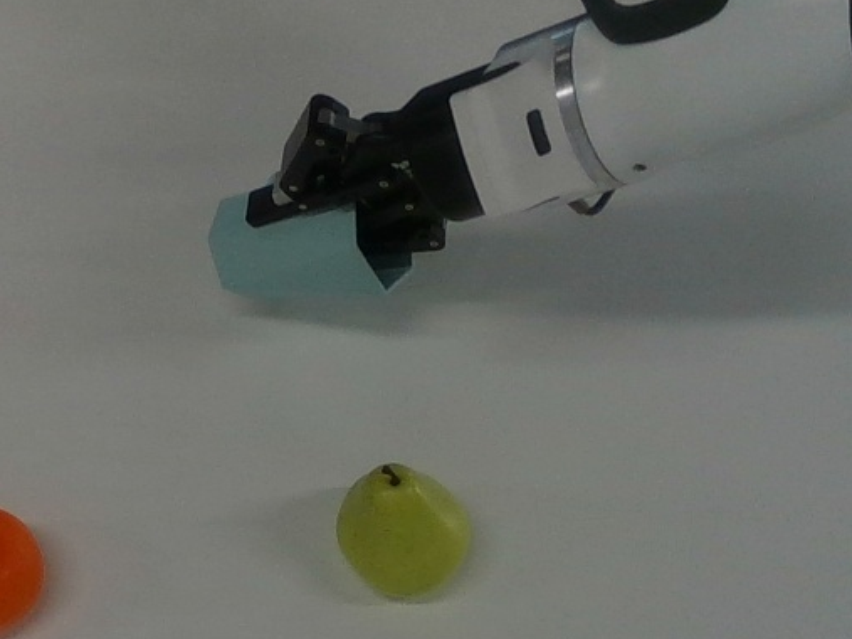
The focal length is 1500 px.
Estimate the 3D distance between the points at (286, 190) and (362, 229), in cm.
5.3
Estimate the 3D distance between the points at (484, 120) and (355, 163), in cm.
12.5
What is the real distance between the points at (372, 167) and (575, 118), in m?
0.13
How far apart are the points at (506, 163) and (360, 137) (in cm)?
11.8
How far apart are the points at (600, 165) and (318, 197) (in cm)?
17.6
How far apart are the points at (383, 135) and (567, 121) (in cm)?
10.9
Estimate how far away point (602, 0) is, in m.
0.69
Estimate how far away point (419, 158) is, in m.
0.79
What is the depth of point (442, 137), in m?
0.78
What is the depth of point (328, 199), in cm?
84.1
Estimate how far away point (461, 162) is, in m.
0.77
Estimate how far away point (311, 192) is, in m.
0.85
